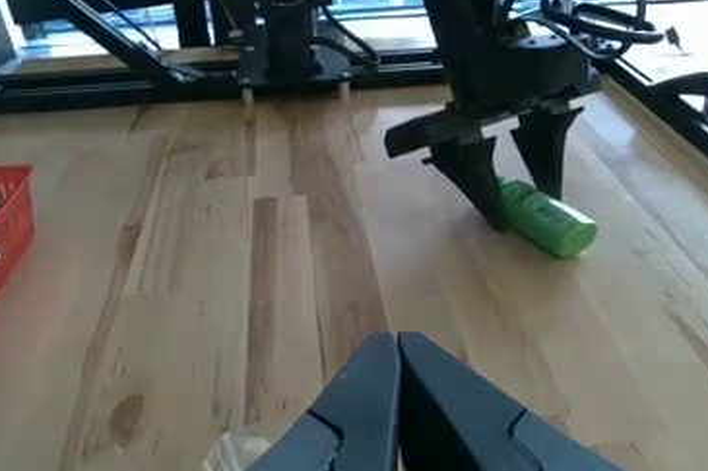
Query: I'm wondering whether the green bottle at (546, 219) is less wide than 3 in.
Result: Yes.
